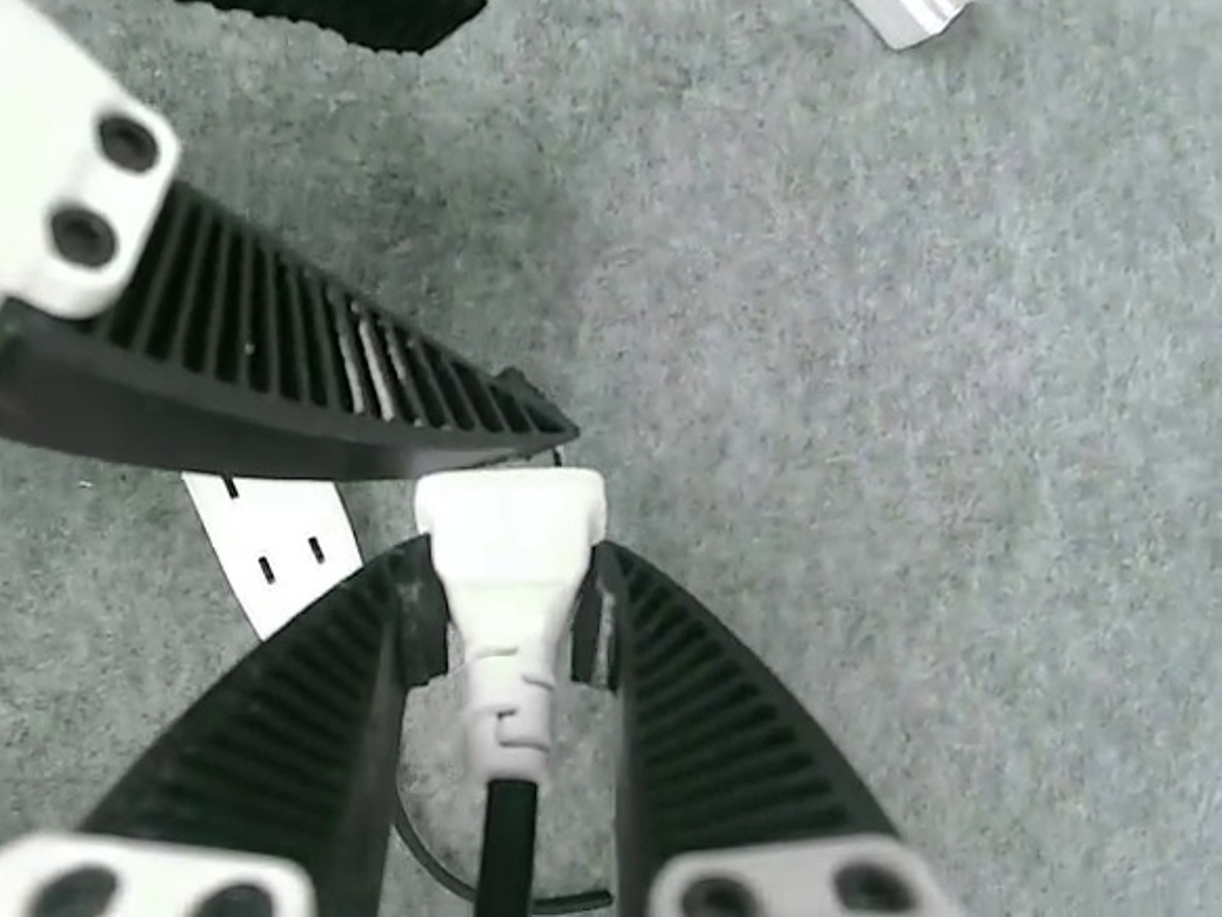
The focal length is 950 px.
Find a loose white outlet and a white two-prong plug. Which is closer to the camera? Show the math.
Loose white outlet: pixel (276, 547), depth ~ 21.6 cm
White two-prong plug: pixel (507, 575), depth ~ 11.3 cm
Comparison: 11.3 < 21.6
Closer to the camera: white two-prong plug
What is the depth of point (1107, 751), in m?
0.334
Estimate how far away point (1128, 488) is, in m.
0.325
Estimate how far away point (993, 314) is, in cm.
30.0
